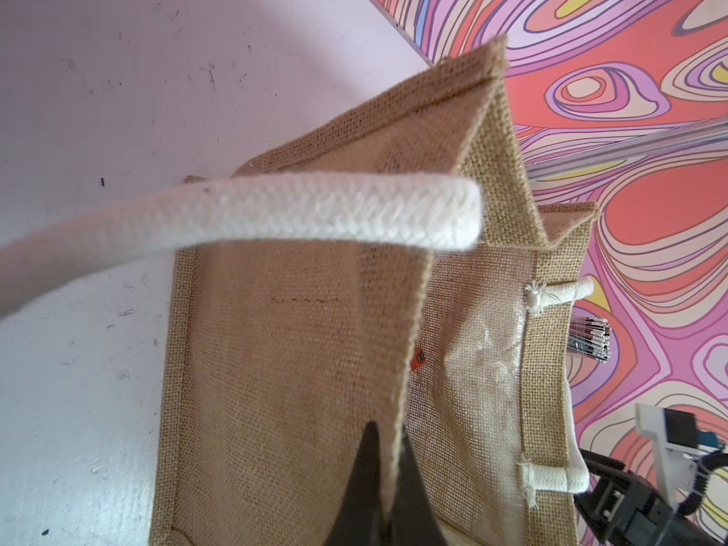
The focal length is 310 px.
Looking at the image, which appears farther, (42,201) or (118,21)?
(118,21)

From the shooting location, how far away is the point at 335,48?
1.177 feet

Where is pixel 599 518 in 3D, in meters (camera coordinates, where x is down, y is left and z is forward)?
(0.231, -0.237, 0.296)

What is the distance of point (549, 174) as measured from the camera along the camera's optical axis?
33.05 inches

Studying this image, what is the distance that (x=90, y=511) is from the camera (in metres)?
0.202

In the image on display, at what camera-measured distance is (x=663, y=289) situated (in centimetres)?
65.4

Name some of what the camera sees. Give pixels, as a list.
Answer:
- tote bag [297, 355]

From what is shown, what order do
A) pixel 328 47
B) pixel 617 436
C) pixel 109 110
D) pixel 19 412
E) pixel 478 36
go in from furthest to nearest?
1. pixel 617 436
2. pixel 478 36
3. pixel 328 47
4. pixel 109 110
5. pixel 19 412

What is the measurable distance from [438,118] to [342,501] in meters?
0.087

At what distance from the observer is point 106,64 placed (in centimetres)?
21.4

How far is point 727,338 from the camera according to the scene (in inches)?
22.75

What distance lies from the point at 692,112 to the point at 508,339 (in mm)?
791

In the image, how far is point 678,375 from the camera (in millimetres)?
624

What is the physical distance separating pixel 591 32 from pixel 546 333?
54.5 cm

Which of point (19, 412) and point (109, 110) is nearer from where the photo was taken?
point (19, 412)

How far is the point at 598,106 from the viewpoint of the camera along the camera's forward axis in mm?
629

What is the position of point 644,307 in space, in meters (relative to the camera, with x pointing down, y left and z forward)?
(0.075, -0.653, 0.675)

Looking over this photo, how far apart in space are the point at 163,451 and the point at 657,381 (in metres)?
0.908
